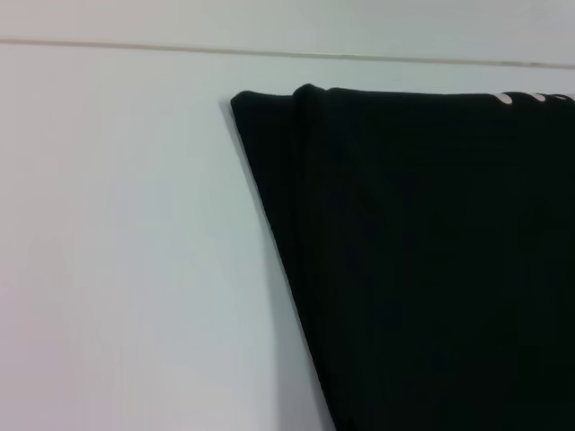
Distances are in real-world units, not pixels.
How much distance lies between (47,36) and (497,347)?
0.862ft

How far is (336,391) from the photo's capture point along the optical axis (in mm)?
213

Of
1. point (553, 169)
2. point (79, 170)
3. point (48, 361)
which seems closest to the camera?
point (48, 361)

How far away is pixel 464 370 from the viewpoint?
0.230m

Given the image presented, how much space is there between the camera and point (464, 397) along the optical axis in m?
0.224

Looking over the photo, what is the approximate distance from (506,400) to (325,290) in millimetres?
87

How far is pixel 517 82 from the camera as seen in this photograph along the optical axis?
40.3 centimetres

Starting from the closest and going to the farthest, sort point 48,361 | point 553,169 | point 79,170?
point 48,361, point 79,170, point 553,169

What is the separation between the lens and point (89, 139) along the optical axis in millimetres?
254

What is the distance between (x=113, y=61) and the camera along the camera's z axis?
0.285 m

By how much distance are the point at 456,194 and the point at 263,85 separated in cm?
12.2

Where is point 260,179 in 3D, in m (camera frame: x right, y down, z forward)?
(-0.010, -0.019, 0.266)

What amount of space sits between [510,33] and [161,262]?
35.8cm

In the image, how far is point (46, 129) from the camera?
25.0 cm

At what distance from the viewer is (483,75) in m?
0.394

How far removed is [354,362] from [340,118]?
11.8 cm

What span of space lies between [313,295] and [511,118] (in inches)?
7.38

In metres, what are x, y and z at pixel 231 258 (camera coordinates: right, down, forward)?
(-0.022, 0.017, 0.241)

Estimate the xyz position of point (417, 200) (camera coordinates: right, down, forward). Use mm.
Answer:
(67, -9, 270)

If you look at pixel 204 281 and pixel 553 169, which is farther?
pixel 553 169

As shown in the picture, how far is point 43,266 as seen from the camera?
215 millimetres

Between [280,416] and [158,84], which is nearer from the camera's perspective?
[280,416]
